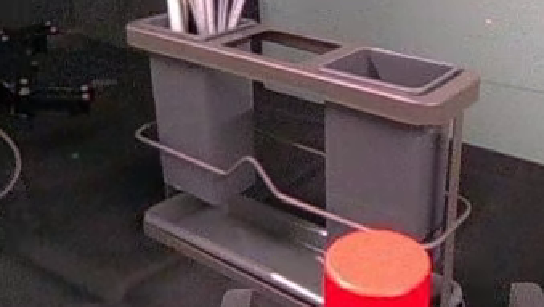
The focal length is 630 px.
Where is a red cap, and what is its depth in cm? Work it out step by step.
Location: (377, 269)
Edge pixels: (324, 295), (429, 295)
Apparent span = 429 − 324 = 105 px
Actual span ≈ 2.8 cm
Distance from the camera = focal length × actual span / apparent span = 630 × 2.8 / 105 = 16.8 cm
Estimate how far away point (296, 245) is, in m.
0.439
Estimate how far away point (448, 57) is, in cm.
94.1
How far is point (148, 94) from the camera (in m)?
0.714
